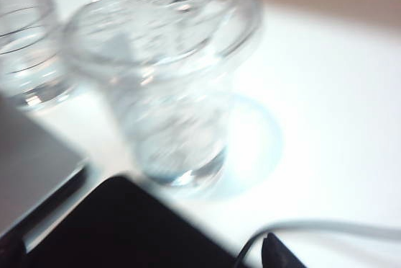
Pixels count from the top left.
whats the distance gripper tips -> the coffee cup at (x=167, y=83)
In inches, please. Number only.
2.9
